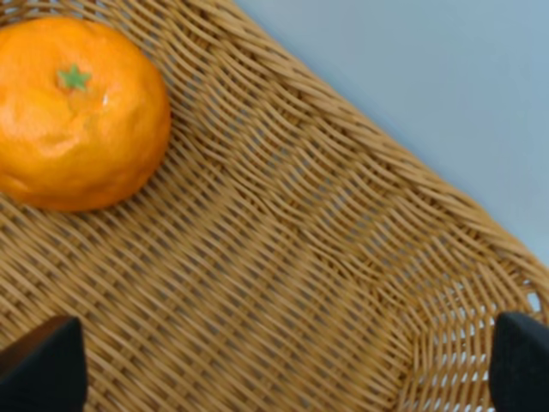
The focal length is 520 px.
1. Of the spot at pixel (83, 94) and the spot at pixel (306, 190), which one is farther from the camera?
the spot at pixel (306, 190)
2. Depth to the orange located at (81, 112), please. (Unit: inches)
7.2 inches
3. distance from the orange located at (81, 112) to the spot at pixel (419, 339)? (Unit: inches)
7.5 inches
